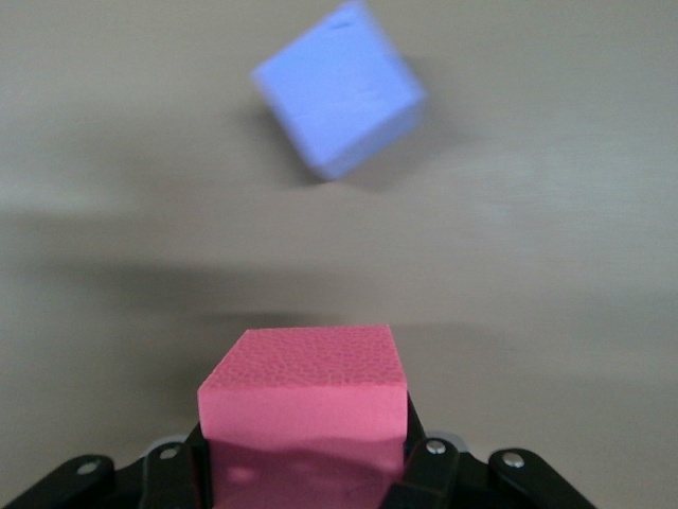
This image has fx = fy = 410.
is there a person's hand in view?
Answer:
no, there's no hand in the picture.
How far is the point at (202,94) from me, looking through this camera, in cm? Write numbers in words.
Answer:
twenty-seven centimetres
How far away does the point at (530,152) sit from the point where this was shot, in cm? Write numbers in words.
Answer:
twenty-five centimetres
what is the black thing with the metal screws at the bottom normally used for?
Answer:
it's a gripper, used for grabbing and holding objects.
How far away does the point at (231,490) sit from the point where this was shot, in cm? Write numbers in words.
Answer:
twelve centimetres
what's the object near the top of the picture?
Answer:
it's a blue cube-shaped block.
Quick sanity check: the red foam cube located at (303,408) more than 20 centimetres out from the camera?
Answer:
no
